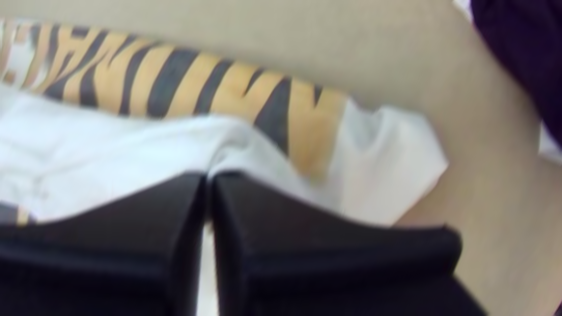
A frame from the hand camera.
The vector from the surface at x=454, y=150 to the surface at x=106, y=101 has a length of 9.4 in.
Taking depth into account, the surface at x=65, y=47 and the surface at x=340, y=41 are 9.4 in apart.
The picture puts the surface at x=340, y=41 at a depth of 9.7 in.
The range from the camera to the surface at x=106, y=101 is 8.2 in.
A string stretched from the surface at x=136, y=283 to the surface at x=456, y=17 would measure 10.9 in.
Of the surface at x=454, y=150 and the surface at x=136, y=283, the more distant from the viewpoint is the surface at x=454, y=150.
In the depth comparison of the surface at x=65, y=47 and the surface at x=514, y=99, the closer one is the surface at x=514, y=99.
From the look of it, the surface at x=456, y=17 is 9.4 in from the camera.
